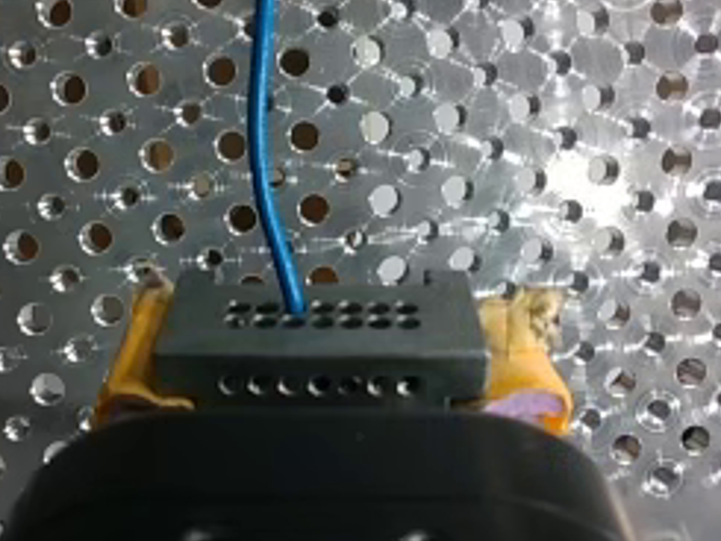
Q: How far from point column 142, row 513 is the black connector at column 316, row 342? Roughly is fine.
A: About 4 centimeters
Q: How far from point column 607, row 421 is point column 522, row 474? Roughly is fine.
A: About 20 centimeters
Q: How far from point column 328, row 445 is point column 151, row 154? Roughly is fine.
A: About 19 centimeters
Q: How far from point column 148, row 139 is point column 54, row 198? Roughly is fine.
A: About 3 centimeters
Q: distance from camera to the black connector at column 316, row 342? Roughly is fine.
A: About 11 centimeters
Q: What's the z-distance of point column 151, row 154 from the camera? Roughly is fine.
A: About 26 centimeters
